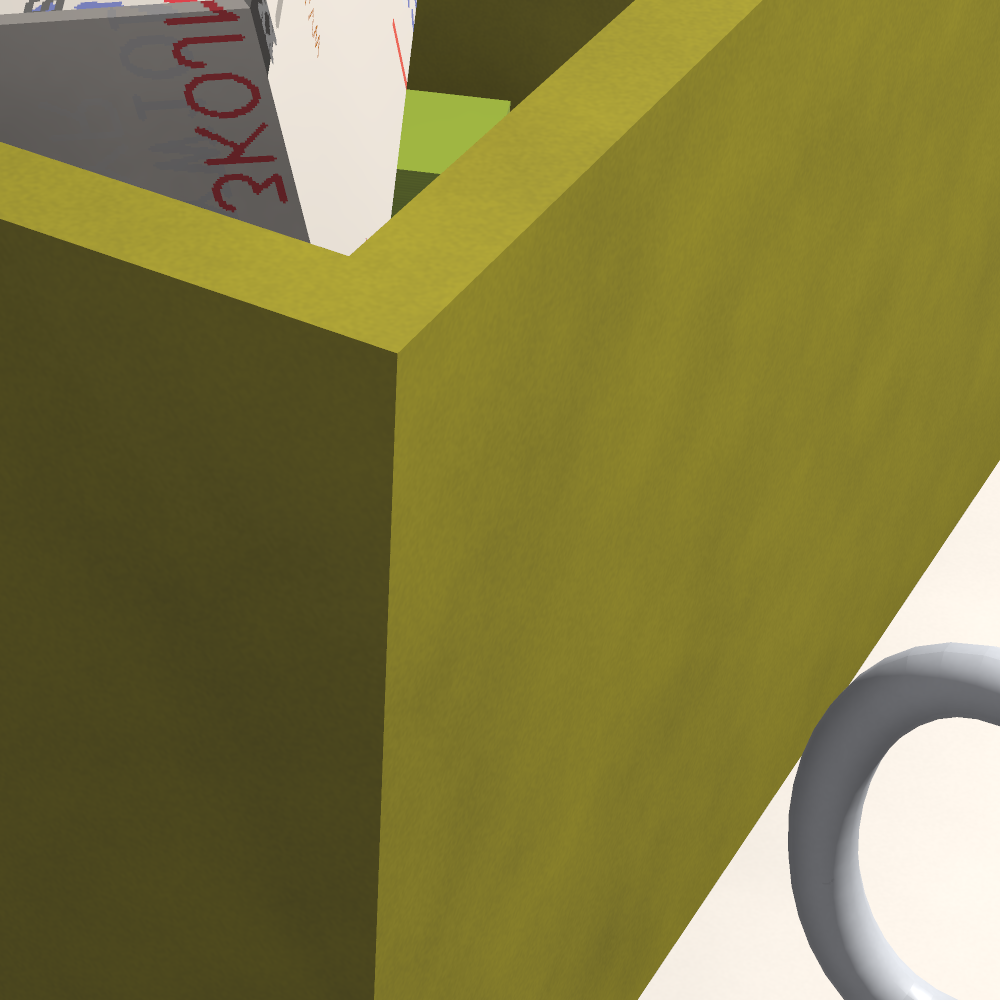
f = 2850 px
**Give the depth of the point at 964,335 relative to the camera.**
~50.0 cm

**I want to know how far the point at 618,688 is from the camera.**
~38.1 cm

**What distance is the point at 188,659 from the camera at?**
~31.6 cm

**Along the camera's viewing axis, how much farther is the point at 935,436 than the point at 526,614?**
~16.8 cm

**Give the 3D distance separating the point at 526,614 and the point at 618,688.**
~4.6 cm

